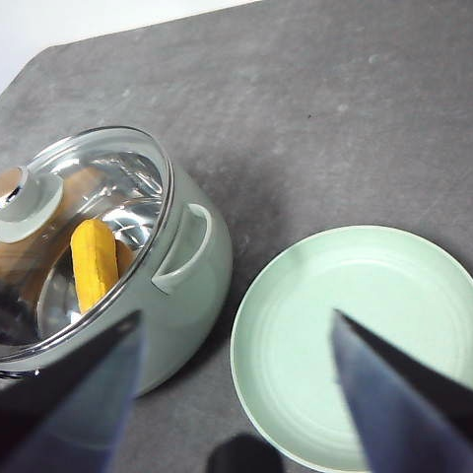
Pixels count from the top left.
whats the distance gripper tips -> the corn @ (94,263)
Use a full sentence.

The corn @ (94,263) lies roughly 31.8 centimetres from the fingertips.

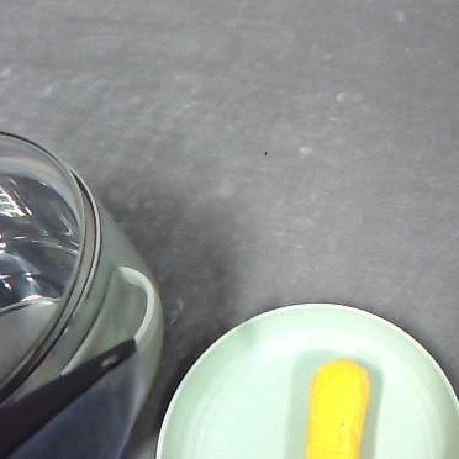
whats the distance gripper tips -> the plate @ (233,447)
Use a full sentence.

The plate @ (233,447) lies roughly 27.8 centimetres from the fingertips.

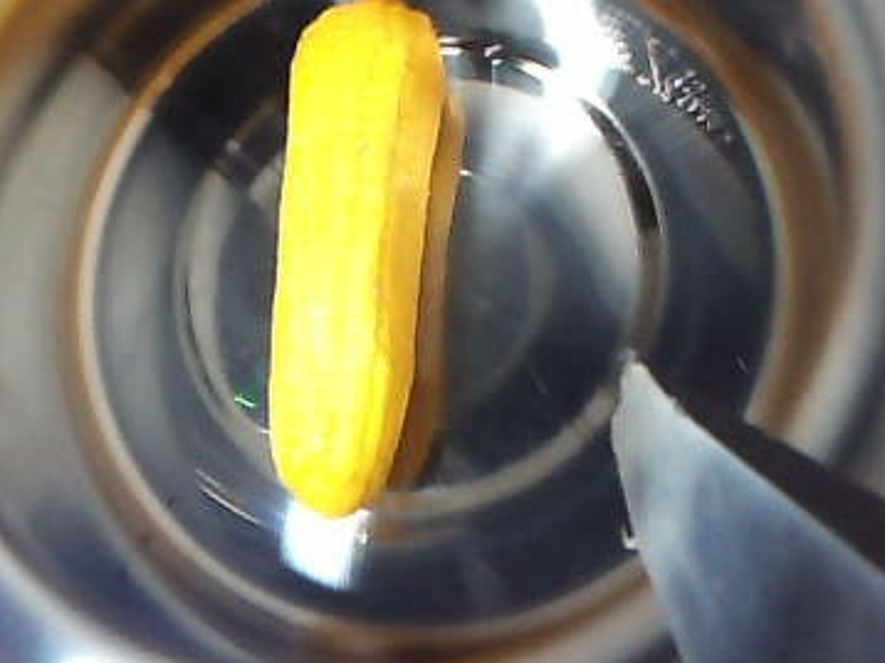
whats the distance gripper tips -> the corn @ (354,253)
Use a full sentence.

The corn @ (354,253) lies roughly 13.2 centimetres from the fingertips.

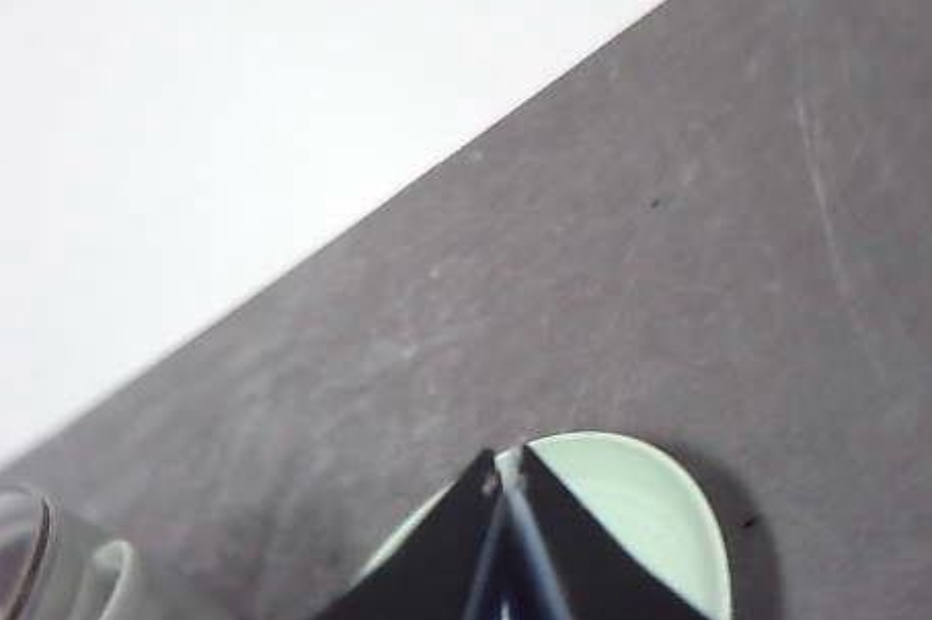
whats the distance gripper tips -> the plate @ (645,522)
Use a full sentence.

The plate @ (645,522) lies roughly 23.9 centimetres from the fingertips.

